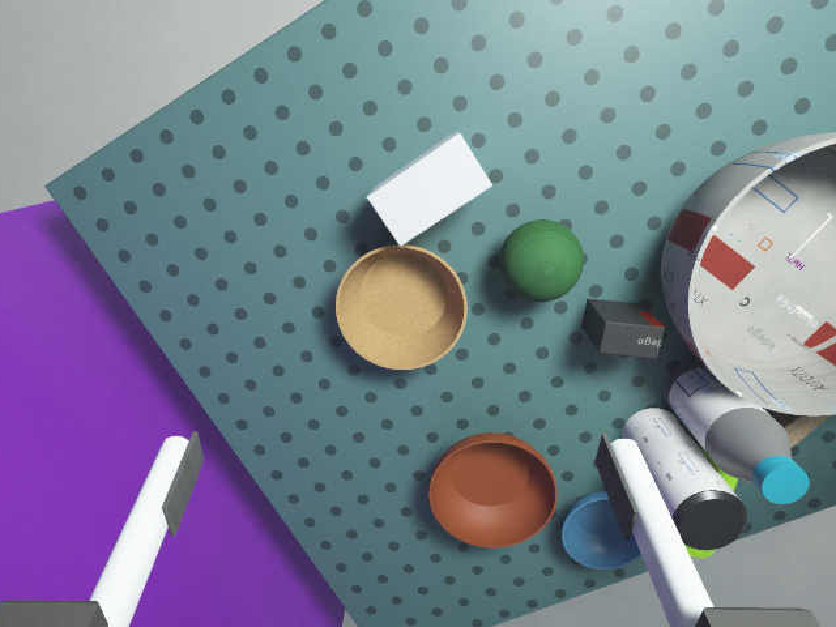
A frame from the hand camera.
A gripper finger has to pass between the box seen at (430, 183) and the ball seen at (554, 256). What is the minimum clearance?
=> 0.045 m
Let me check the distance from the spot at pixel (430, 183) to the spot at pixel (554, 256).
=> 0.109 m
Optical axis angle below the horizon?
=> 71 deg
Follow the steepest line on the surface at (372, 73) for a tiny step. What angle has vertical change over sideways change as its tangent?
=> 0 deg
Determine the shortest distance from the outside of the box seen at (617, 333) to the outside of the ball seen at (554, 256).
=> 0.031 m
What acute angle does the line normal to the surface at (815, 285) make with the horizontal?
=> 90 deg
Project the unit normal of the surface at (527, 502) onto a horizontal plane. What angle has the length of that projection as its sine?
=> 45 deg
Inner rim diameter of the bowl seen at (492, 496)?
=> 0.114 m
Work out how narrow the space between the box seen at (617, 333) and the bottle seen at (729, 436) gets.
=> 0.053 m
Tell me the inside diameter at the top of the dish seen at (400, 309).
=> 0.105 m
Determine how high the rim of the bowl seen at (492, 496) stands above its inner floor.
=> 0.036 m
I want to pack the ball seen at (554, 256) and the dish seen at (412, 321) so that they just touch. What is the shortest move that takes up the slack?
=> 0.032 m
